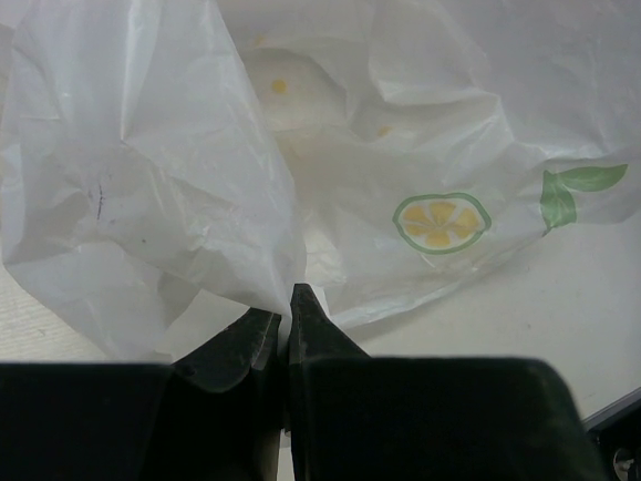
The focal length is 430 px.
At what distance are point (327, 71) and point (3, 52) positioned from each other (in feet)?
0.753

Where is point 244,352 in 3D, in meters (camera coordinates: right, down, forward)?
(-0.015, 0.022, 0.085)

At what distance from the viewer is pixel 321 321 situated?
10.3cm

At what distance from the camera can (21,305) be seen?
0.260 m

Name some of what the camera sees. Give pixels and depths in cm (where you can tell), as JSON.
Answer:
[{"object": "pale round fruit", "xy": [290, 91], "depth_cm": 34.9}, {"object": "bag", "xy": [157, 169]}]

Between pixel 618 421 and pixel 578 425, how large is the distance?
1.536 feet

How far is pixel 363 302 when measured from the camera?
340 millimetres

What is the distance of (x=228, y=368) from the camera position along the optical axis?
0.075 meters

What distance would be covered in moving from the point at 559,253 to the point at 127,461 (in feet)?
1.617

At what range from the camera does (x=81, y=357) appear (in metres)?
0.263

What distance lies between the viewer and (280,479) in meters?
0.280

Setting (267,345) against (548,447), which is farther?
(267,345)

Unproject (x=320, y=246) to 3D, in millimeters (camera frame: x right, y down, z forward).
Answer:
(0, 5, 332)

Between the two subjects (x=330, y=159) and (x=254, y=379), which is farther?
(x=330, y=159)

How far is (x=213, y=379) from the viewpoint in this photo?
6.8 centimetres

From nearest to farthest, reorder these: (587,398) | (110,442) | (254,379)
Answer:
(110,442), (254,379), (587,398)

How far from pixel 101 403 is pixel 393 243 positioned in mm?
318

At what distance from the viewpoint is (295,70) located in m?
0.352
